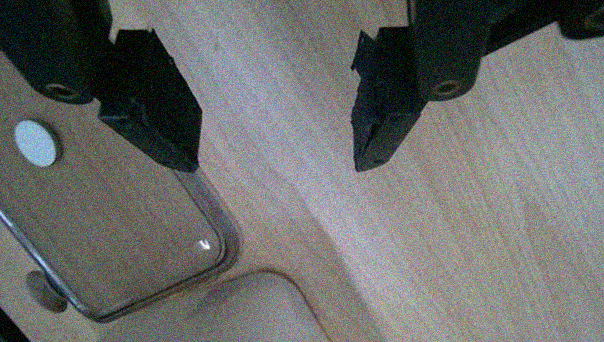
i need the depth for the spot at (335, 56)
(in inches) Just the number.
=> 6
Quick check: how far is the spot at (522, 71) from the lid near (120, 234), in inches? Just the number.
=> 11
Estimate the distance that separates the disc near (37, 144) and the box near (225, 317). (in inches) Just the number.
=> 8
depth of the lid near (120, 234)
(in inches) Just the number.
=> 10
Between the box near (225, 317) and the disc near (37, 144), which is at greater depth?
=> disc
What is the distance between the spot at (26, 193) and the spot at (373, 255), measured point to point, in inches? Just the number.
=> 11
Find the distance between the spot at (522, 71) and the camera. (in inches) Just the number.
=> 6
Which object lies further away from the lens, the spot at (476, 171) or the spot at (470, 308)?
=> spot at (470, 308)
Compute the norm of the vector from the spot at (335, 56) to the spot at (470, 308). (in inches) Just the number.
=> 7
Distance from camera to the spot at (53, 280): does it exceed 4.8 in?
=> Yes
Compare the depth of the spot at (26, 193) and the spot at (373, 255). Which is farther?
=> spot at (26, 193)
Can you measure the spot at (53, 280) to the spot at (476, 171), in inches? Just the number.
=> 14
